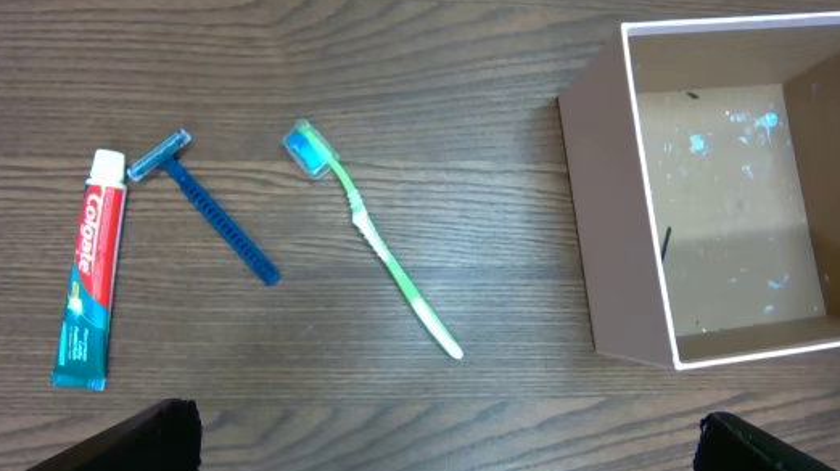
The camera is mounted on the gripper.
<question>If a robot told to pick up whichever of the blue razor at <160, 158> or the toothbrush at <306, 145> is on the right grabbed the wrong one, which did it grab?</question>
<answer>the blue razor</answer>
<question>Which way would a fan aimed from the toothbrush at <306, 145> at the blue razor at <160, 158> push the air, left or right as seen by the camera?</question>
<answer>left</answer>
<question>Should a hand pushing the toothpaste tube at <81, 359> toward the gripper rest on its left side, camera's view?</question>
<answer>yes</answer>
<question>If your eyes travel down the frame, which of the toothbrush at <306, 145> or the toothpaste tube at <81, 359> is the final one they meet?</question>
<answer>the toothpaste tube</answer>
